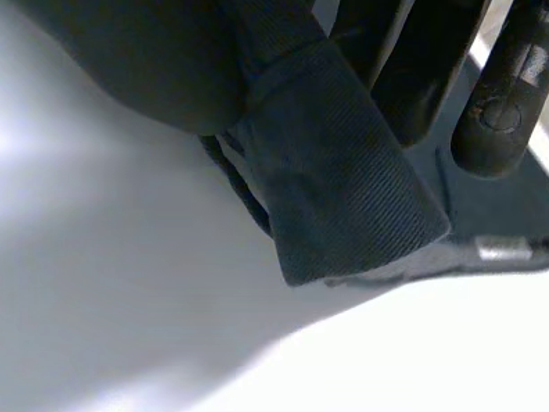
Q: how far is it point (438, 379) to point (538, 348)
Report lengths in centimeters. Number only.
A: 11.2
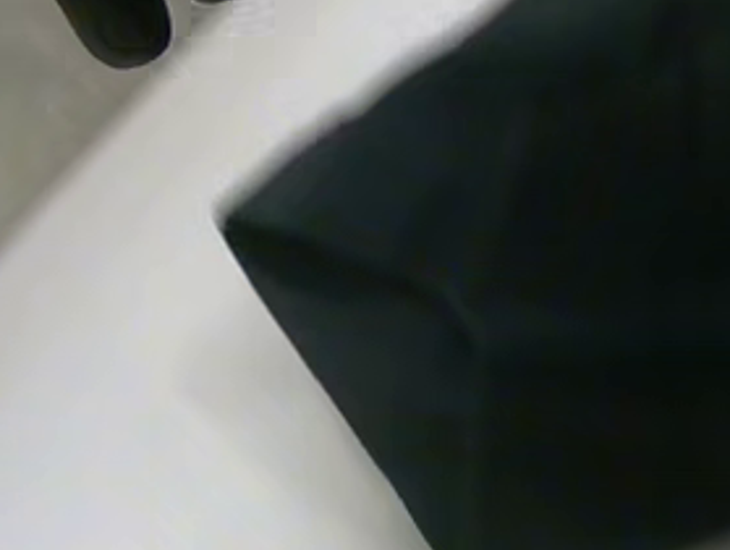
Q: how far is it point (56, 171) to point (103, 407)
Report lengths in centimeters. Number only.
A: 26.6
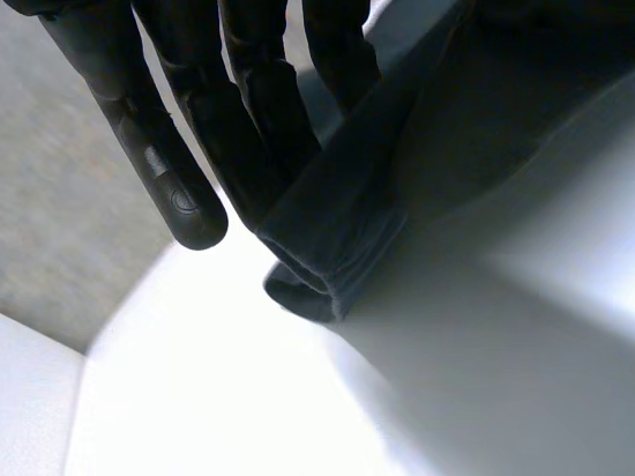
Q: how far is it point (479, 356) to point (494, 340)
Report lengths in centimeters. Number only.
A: 1.0
